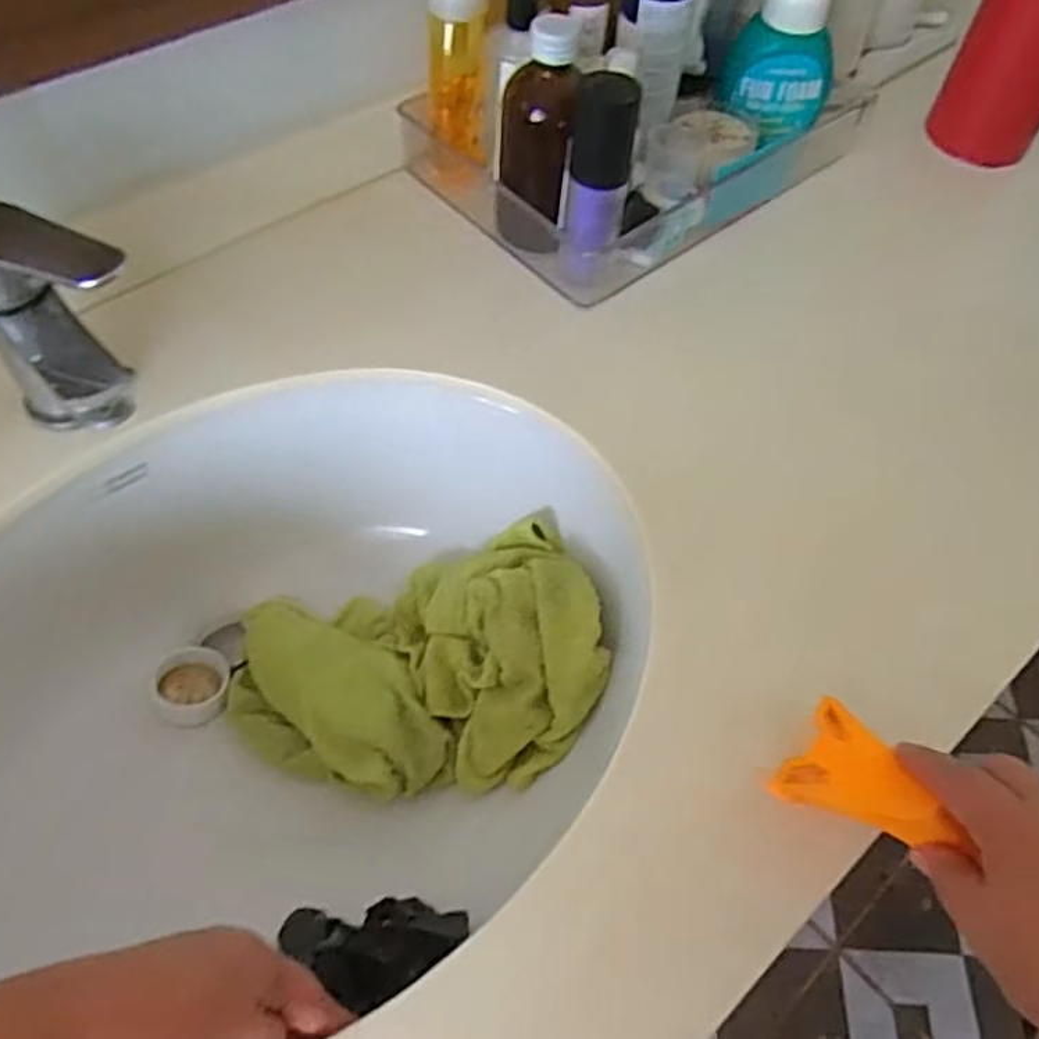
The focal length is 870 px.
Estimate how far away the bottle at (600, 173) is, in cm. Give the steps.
Edges: (611, 67), (581, 281)
Actual size ≈ 13.4 cm
Size in pixels = √((611 − 581)² + (281 − 67)²) = 216 px
Depth = focal length × actual size / size in pixels = 870 × 13.4 / 216 = 54.0 cm
